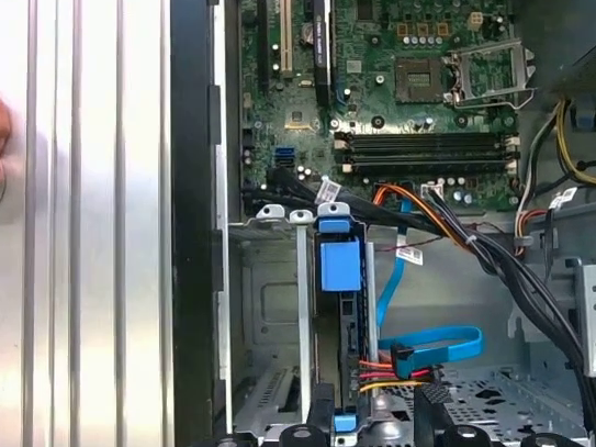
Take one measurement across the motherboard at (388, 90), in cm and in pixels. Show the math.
Actual span: about 24.5 cm
Endpoints: (243, 90), (527, 90)
Apparent span = 527 - 243 = 284 px
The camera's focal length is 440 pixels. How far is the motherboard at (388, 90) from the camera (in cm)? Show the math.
Depth = focal length * actual span / apparent span = 440 * 24.5 / 284 = 38.0 cm
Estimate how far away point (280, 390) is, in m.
0.310
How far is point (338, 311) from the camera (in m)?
0.240
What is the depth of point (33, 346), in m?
0.379
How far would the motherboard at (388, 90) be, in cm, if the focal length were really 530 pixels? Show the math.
Depth = focal length * actual span / apparent span = 530 * 24.5 / 284 = 45.7 cm
